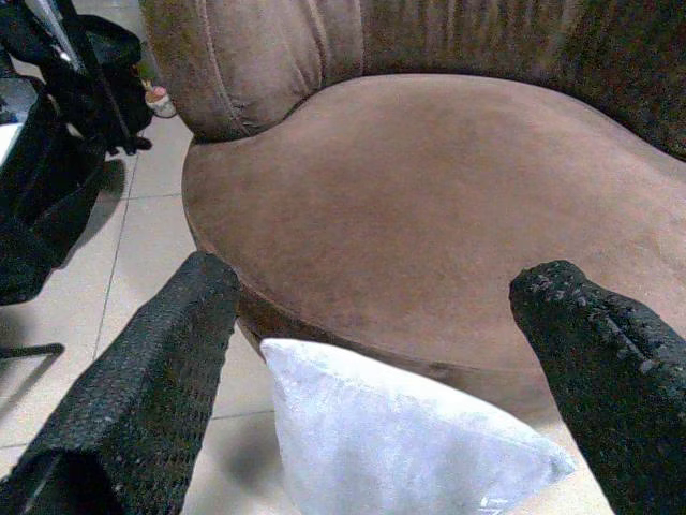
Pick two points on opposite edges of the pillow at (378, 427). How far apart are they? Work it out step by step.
True span ≈ 24.2 cm
Edges: (276, 427), (530, 427)
Apparent span = 530 − 276 = 254 px
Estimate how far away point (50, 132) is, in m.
1.016
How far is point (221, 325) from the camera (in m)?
0.092
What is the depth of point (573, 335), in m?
0.082
